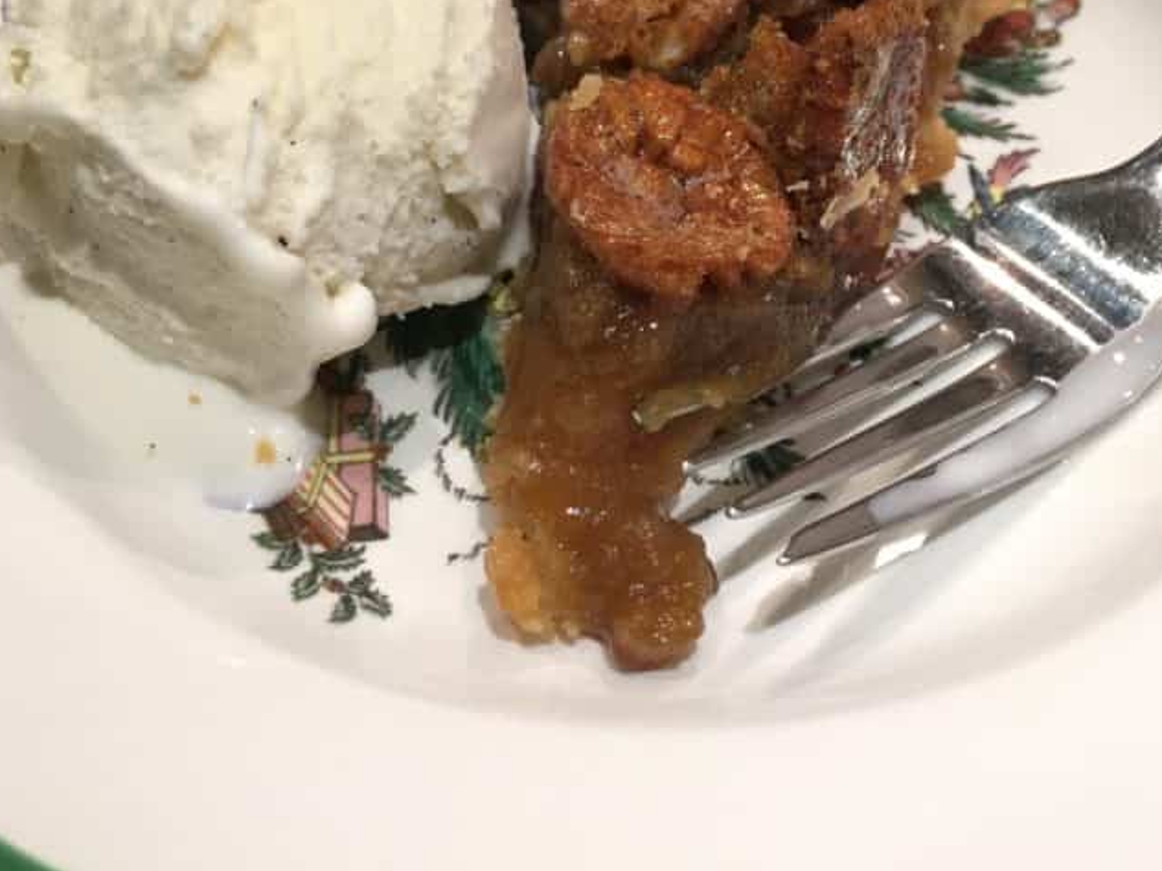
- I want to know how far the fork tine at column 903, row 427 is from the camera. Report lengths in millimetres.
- 244 millimetres
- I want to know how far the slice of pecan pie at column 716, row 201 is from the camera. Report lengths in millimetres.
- 257 millimetres
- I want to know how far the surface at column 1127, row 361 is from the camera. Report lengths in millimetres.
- 254 millimetres
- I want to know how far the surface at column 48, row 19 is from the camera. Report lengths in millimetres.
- 255 millimetres
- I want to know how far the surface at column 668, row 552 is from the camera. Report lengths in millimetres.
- 239 millimetres
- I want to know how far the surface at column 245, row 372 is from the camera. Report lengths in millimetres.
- 250 millimetres
